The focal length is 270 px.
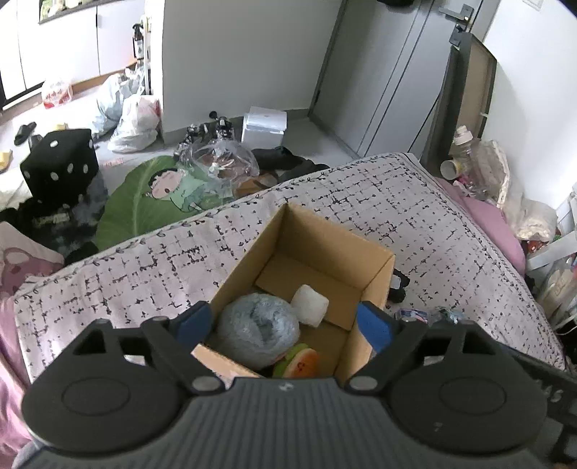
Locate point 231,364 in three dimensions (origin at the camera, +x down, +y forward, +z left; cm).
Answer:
(10.1, 20.1, 4.4)

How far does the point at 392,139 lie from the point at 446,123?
0.591m

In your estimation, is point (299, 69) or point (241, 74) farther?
point (299, 69)

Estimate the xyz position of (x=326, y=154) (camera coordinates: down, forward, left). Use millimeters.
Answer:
(-458, 1374, -220)

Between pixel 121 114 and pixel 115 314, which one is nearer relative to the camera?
pixel 115 314

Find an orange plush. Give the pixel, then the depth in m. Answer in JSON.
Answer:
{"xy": [301, 364], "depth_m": 0.252}

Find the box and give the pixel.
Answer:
(375, 278)

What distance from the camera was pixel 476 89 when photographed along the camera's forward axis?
25.10 inches

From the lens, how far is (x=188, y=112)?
1.135 metres

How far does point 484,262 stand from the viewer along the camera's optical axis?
45.8 cm

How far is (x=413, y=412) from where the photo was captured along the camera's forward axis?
4.5cm

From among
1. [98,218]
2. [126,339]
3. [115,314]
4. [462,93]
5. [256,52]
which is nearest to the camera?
[126,339]

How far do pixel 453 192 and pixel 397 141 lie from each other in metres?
0.664

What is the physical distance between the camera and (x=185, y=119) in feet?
3.805

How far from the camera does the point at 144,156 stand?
3.628 feet

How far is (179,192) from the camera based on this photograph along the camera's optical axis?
1008mm

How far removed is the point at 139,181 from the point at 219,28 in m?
0.754

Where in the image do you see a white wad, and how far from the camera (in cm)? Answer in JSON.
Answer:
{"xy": [309, 305], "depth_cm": 30.9}

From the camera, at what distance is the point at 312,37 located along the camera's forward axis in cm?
112.2

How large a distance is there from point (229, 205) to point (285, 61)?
3.815 ft
